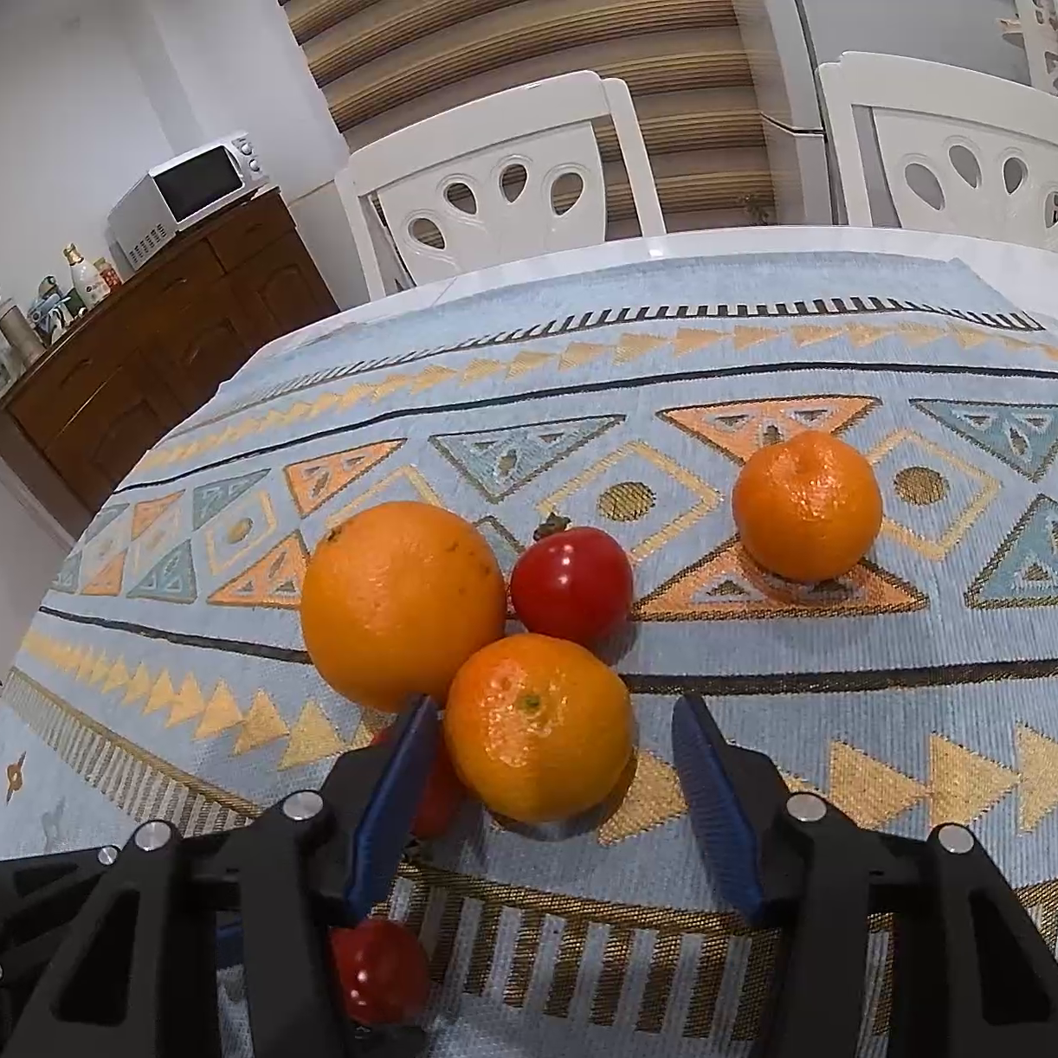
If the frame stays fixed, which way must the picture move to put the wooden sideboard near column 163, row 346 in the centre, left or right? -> Right.
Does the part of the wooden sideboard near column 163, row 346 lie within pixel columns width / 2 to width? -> No.
